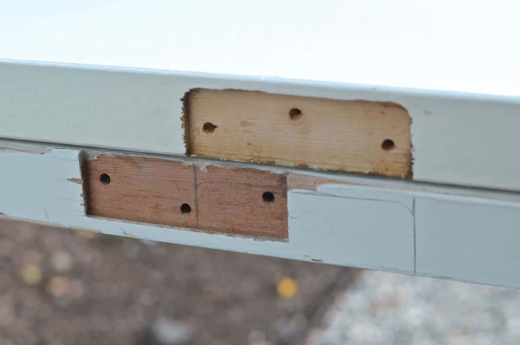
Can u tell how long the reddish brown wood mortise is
0.081 m

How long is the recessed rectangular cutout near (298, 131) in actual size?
0.084 m

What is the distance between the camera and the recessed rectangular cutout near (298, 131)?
0.352 m

